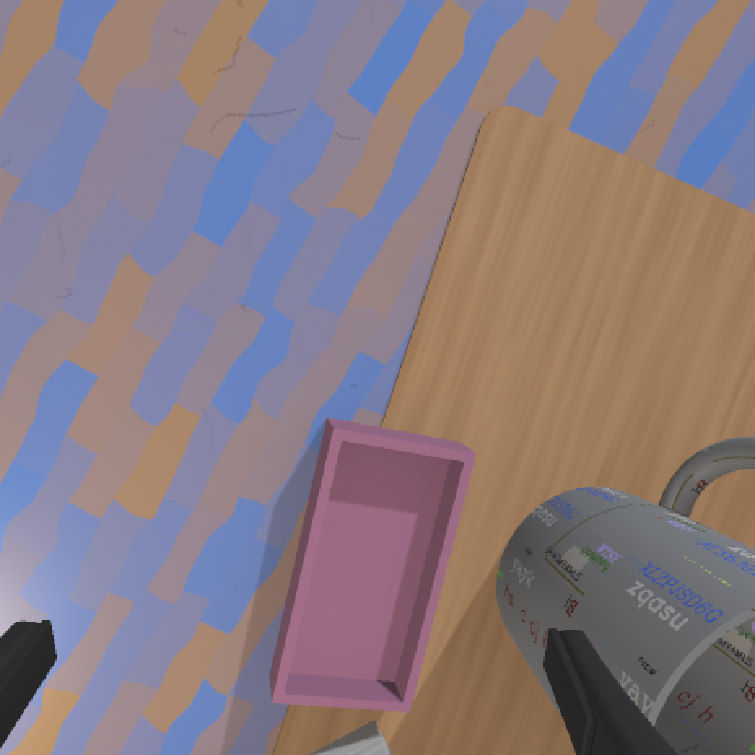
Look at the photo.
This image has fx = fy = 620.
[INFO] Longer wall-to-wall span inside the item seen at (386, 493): 0.084 metres
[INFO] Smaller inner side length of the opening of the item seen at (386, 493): 0.040 metres
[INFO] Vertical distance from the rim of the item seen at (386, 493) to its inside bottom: 0.011 metres
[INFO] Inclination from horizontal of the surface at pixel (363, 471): 0 degrees
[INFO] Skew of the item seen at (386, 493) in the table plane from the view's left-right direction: 77 degrees
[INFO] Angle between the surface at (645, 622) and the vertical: 1 degree
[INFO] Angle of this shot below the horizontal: 75 degrees
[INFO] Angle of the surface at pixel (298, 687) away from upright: 2 degrees
